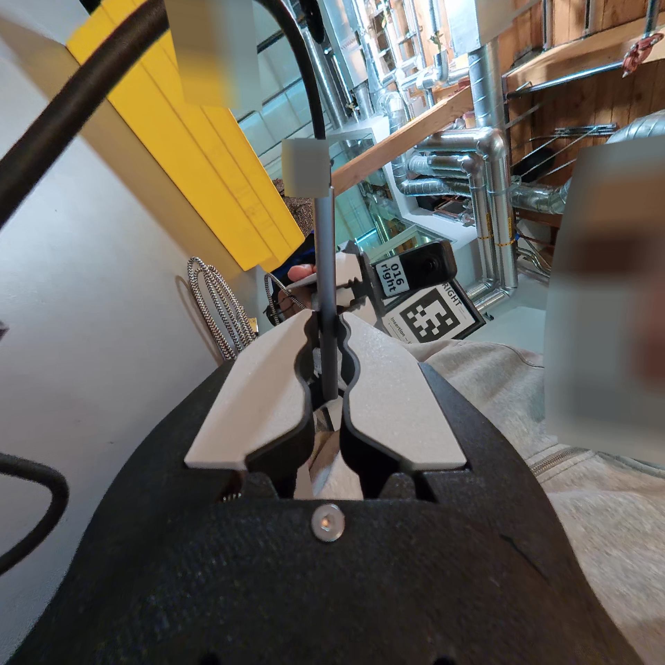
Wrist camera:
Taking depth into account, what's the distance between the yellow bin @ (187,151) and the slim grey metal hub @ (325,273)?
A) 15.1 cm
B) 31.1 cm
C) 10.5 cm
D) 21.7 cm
B
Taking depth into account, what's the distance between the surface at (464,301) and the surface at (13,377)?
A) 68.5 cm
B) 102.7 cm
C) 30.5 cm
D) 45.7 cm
B
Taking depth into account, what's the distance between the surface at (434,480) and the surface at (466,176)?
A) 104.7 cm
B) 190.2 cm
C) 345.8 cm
C
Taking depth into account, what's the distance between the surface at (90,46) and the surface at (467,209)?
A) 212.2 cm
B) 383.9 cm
B
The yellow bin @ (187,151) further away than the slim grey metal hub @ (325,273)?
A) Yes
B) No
A
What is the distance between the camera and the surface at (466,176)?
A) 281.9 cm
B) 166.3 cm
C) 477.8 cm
A
